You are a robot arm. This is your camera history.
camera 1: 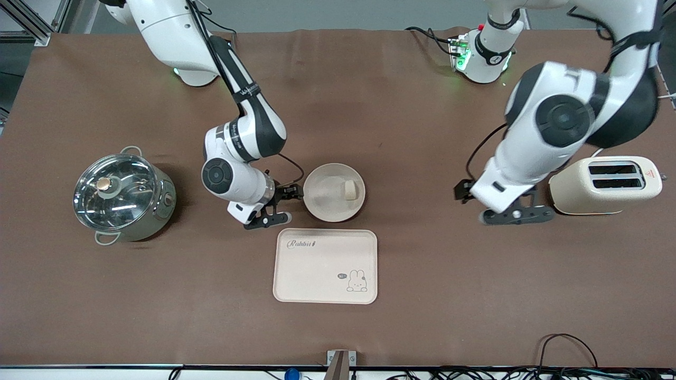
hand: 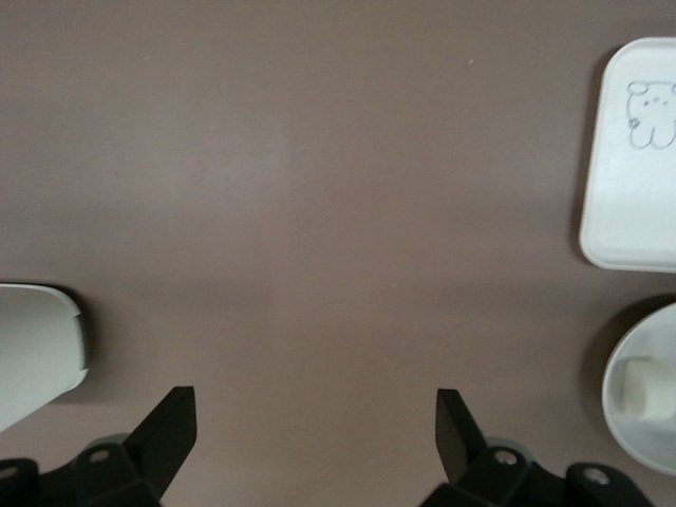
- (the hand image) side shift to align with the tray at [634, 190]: Right: 30.9 cm
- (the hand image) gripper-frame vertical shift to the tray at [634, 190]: Up: 10.9 cm
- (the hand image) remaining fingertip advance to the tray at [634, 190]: 26.1 cm
